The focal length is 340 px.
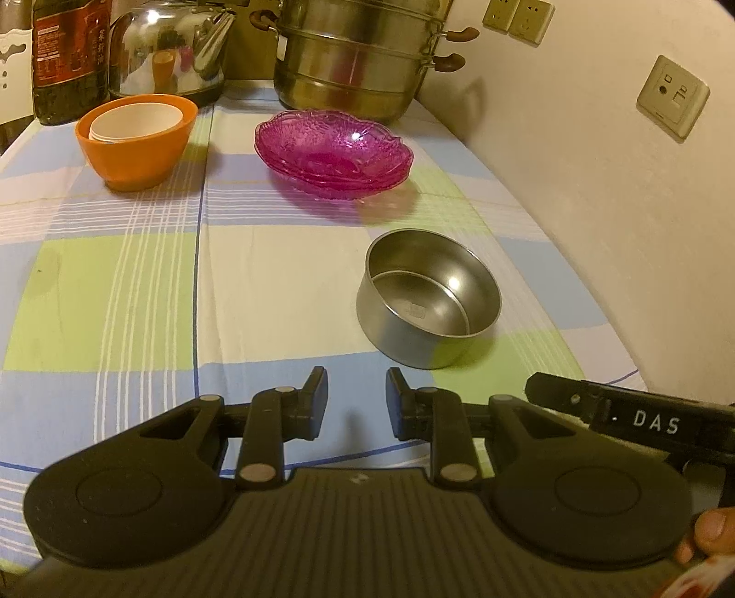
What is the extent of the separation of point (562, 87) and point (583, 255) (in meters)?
0.263

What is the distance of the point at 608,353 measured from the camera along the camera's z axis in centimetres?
32.5

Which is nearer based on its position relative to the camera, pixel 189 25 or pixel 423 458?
pixel 423 458

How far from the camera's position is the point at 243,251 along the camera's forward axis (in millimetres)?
295

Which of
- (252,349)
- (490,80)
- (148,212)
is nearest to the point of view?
(252,349)

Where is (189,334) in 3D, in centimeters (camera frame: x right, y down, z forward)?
(-12.5, 3.2, 23.1)

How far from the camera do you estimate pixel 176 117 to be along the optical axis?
335mm

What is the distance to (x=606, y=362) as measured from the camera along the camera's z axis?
315 millimetres

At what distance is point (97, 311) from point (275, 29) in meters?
0.531

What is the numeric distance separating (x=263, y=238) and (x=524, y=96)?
49.1 centimetres

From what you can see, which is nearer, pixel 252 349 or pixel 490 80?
pixel 252 349

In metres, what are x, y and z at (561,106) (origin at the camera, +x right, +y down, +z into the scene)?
(0.310, -0.281, 0.402)

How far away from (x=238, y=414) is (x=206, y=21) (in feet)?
1.891

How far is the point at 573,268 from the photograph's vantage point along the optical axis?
1.402ft

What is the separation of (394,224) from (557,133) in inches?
12.49

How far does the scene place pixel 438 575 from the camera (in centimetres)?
3.5

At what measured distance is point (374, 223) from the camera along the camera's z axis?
1.202 feet

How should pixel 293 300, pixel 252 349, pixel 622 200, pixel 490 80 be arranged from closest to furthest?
pixel 252 349, pixel 293 300, pixel 622 200, pixel 490 80

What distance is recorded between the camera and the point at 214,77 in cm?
46.9

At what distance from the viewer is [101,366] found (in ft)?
0.628

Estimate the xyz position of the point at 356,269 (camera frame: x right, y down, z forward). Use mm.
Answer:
(-2, -20, 313)

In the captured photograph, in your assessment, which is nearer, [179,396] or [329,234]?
[179,396]

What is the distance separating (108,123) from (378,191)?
34.2 cm
